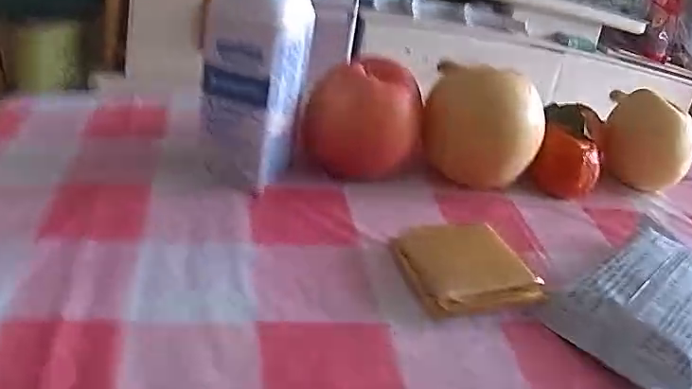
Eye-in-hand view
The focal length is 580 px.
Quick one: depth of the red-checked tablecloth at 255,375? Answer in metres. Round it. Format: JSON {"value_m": 0.22}
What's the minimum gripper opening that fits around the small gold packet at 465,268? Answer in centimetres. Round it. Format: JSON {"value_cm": 6}
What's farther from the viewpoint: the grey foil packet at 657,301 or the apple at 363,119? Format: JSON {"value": "apple"}
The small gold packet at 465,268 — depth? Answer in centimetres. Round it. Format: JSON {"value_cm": 27}
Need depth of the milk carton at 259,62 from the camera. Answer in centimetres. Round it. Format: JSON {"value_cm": 27}
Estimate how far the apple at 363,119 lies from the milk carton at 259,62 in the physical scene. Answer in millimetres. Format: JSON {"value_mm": 69}
